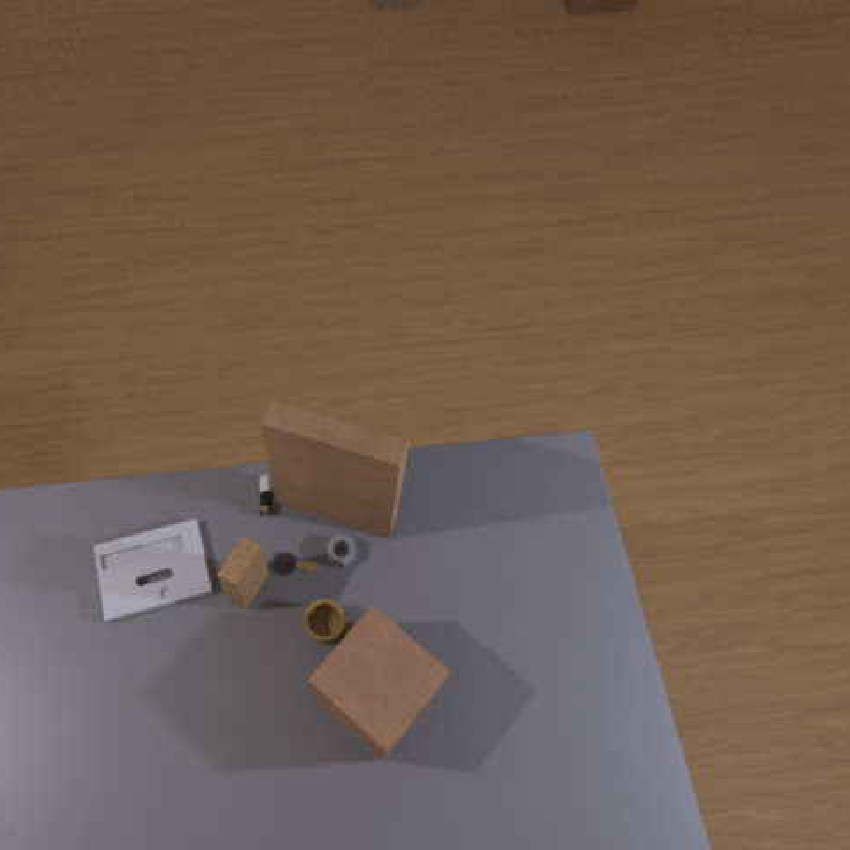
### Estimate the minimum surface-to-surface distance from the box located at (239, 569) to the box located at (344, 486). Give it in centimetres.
about 8.3 cm

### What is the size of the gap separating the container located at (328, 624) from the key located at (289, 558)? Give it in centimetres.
about 4.3 cm

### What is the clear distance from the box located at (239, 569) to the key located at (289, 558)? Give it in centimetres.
about 0.9 cm

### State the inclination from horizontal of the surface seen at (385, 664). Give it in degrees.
about 0°

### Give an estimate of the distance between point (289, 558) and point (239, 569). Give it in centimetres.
about 11.6 cm

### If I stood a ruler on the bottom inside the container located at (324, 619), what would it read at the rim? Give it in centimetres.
about 2.4 cm

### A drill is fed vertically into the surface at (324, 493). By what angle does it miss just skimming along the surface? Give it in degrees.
about 0°

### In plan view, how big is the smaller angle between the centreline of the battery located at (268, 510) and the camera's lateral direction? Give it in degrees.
about 86°

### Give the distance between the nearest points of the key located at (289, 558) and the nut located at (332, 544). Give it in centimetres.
about 1.4 cm

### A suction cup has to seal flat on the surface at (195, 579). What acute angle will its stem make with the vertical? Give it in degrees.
about 0°

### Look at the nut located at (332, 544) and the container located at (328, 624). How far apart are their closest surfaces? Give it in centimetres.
about 4.9 cm

